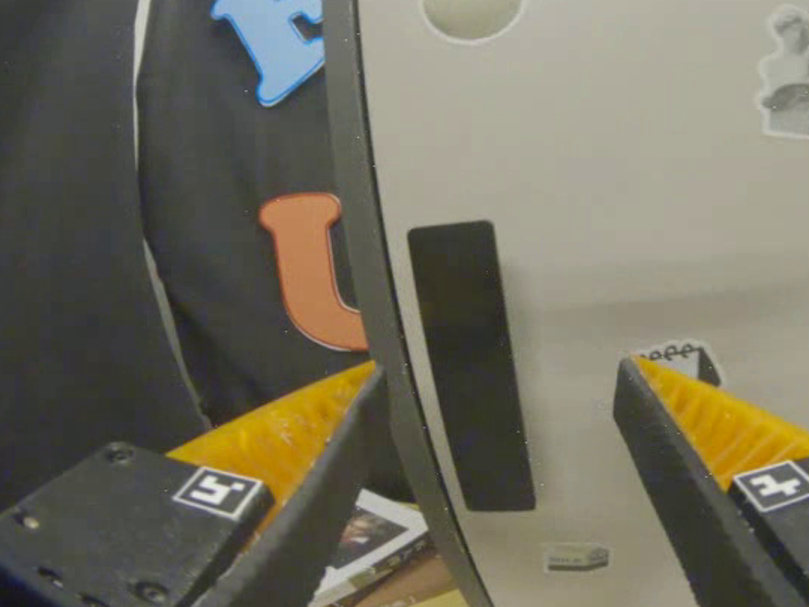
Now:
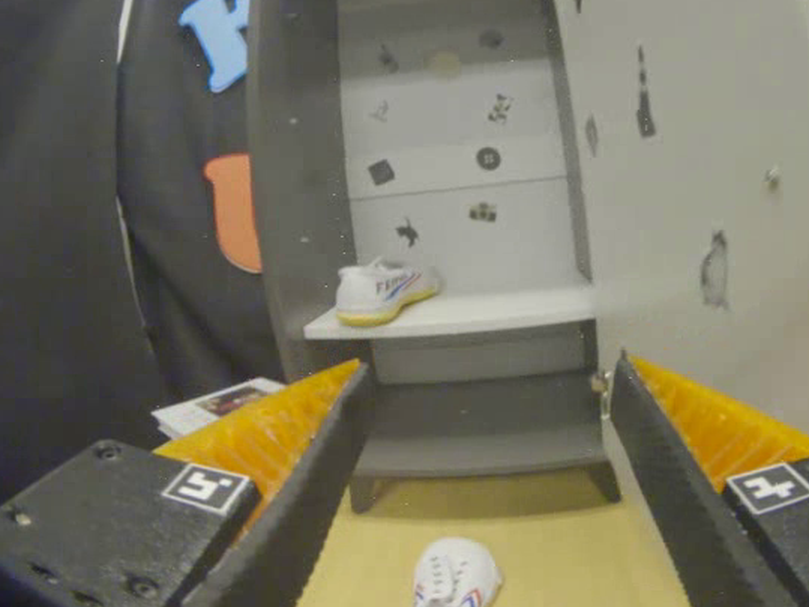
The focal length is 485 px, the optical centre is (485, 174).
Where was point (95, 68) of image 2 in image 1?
[106, 81]
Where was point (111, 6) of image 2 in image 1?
[123, 3]
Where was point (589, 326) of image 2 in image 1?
hidden
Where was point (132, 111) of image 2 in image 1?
[147, 131]
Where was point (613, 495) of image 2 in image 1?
hidden
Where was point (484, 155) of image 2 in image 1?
hidden
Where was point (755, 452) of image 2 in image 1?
on the gripper
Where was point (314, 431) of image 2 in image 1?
on the gripper
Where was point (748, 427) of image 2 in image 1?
on the gripper
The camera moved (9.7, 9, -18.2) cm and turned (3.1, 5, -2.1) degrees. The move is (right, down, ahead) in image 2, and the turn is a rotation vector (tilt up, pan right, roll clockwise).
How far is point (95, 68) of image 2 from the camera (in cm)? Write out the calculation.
Match in image 1: (106, 81)
Lens distortion: too large to triangulate
Estimated depth ≈ 88.2 cm
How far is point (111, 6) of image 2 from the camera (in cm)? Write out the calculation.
Match in image 1: (123, 3)
Lens distortion: too large to triangulate
Estimated depth ≈ 92.8 cm
